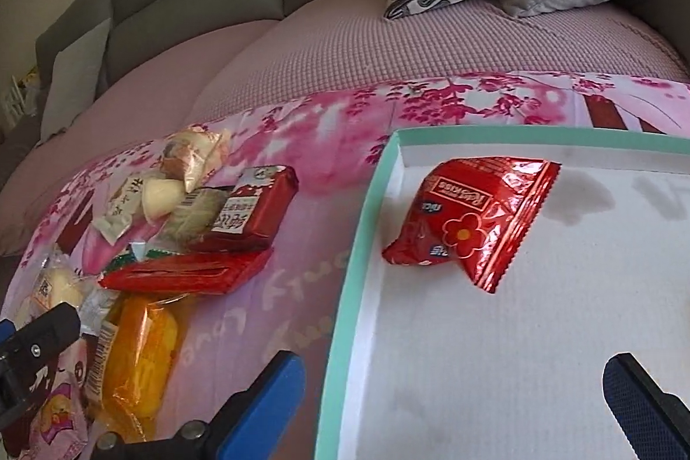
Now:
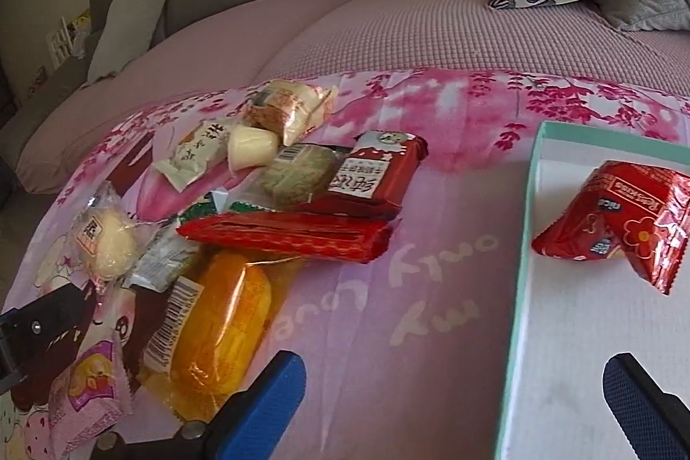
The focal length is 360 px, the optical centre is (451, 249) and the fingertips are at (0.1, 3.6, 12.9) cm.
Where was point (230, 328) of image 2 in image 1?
[141, 359]
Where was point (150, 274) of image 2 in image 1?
[88, 322]
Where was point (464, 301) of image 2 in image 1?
[321, 317]
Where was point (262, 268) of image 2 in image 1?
[163, 306]
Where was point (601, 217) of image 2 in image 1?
[425, 221]
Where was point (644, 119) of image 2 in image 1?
[526, 105]
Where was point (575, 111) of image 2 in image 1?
[449, 110]
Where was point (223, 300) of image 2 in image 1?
[133, 337]
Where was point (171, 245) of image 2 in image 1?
[99, 295]
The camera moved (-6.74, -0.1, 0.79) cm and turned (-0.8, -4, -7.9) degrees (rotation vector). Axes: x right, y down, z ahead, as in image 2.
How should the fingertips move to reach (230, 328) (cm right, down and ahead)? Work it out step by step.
In image 1: (141, 359)
Lens distortion: too large to triangulate
Depth by eye: about 14.2 cm
Right of the camera: about -10.3 cm
Down from the camera: about 3.7 cm
Offset = (right, down, depth) - fingertips = (-10.3, 3.7, 14.2) - (0.1, 3.6, 12.9) = (-10.4, 0.1, 1.3) cm
Would the fingertips close on that exact spot? no
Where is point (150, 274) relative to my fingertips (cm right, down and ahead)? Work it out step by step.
In image 1: (88, 322)
Lens distortion: too large to triangulate
Depth by eye: about 15.9 cm
Right of the camera: about -18.0 cm
Down from the camera: about 1.5 cm
Offset = (right, down, depth) - fingertips = (-18.0, 1.5, 15.9) - (0.1, 3.6, 12.9) = (-18.1, -2.1, 3.0) cm
Would the fingertips close on that exact spot? no
